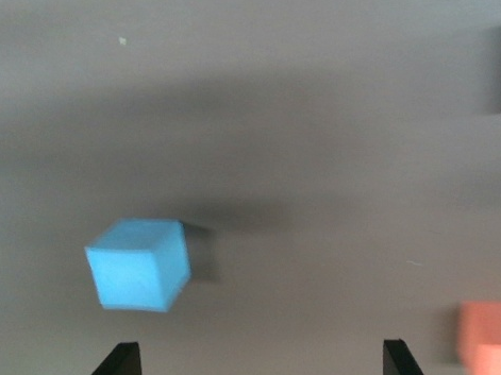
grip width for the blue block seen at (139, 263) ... 0.089m
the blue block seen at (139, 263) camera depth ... 0.334m
